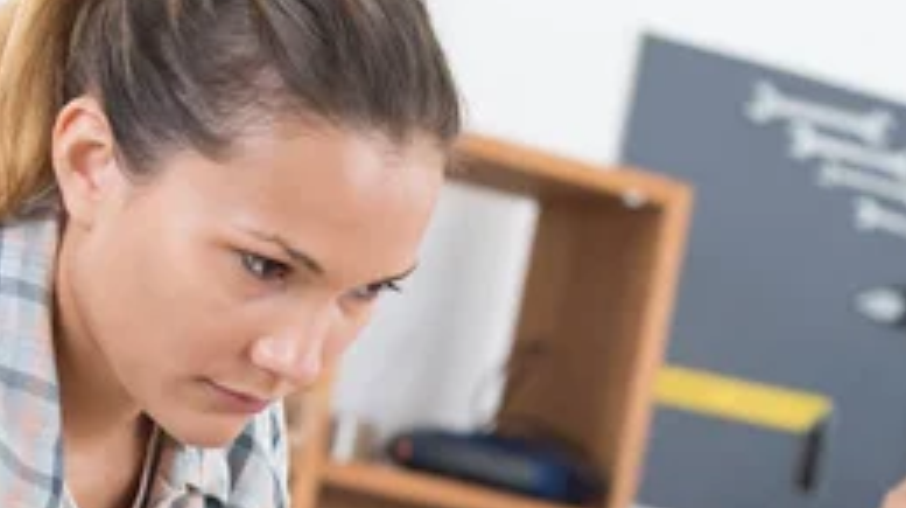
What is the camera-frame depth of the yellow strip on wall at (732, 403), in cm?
460.9
